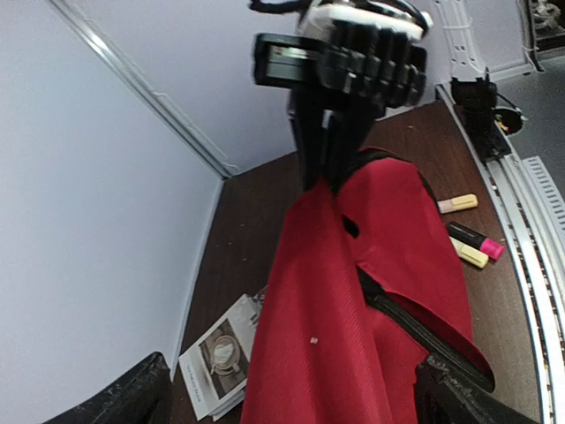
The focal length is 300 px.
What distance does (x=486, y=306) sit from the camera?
359 mm

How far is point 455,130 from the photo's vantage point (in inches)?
22.47

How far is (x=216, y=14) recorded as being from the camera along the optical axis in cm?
58.2

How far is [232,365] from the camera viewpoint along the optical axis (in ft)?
1.588

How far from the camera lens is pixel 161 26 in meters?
0.606

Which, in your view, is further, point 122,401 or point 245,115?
point 245,115

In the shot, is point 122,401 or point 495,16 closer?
point 122,401

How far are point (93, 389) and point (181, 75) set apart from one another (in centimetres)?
81.0

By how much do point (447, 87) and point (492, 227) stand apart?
44.0 centimetres

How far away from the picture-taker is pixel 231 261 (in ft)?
2.356

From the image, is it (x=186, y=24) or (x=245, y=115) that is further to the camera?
(x=245, y=115)

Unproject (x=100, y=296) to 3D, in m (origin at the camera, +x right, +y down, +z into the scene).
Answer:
(-0.406, 0.160, 0.534)

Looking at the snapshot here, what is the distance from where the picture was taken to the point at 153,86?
29.91 inches

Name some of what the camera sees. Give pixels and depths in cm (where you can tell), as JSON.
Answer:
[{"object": "red cloth", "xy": [336, 291]}, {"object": "booklet", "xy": [216, 362], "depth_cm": 50.6}]

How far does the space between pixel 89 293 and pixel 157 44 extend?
0.645 m

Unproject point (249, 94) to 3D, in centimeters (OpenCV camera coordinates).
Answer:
(-11.3, -35.1, 77.2)

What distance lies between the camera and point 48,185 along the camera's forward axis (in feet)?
1.578

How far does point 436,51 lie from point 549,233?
0.516 m
